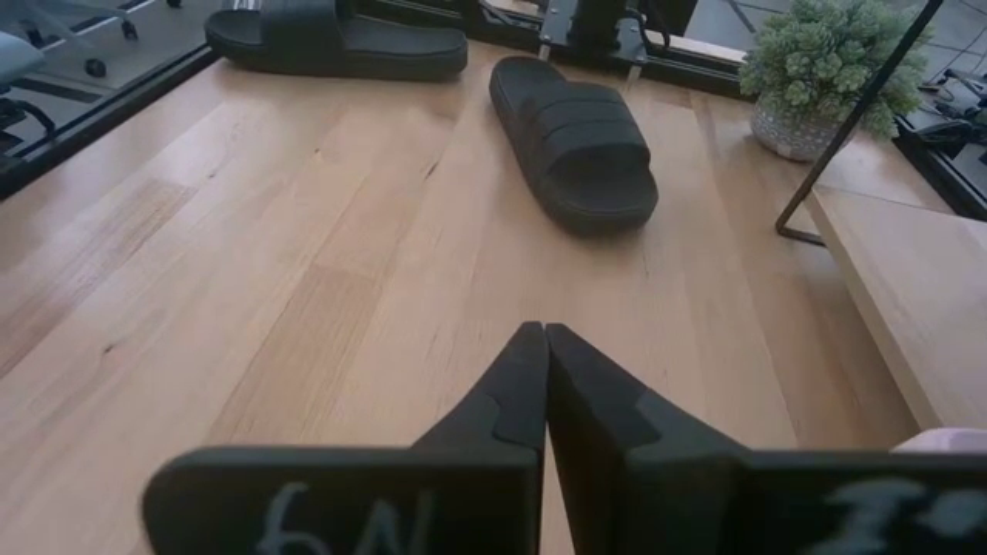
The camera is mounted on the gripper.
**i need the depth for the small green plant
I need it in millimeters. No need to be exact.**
405 mm

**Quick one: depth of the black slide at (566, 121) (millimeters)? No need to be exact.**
360 mm

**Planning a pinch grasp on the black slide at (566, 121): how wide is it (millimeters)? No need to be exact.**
89 mm

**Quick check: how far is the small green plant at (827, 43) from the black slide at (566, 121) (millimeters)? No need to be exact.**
236 mm

